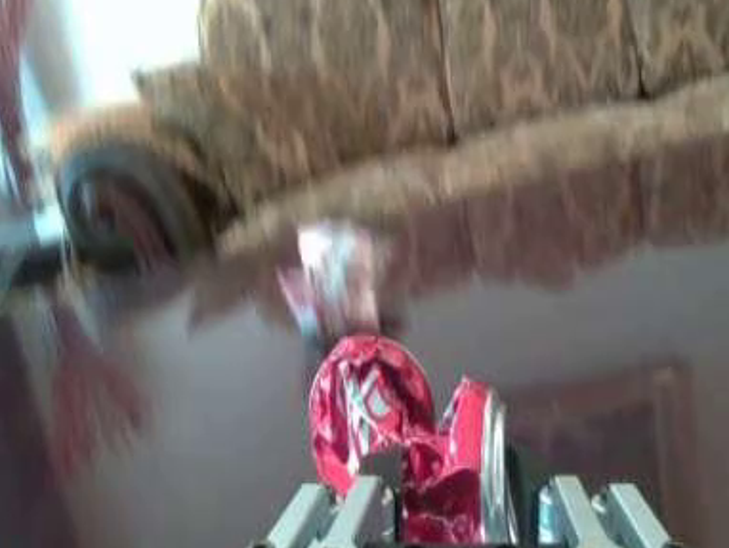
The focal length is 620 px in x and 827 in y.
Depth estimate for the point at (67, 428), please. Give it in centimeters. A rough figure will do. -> 48 cm
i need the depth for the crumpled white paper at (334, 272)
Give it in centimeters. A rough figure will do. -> 49 cm
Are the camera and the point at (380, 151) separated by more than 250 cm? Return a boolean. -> false
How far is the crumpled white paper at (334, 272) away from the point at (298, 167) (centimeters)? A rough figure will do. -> 112 cm
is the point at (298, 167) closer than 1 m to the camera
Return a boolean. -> false
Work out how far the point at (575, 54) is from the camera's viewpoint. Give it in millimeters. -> 1646 mm
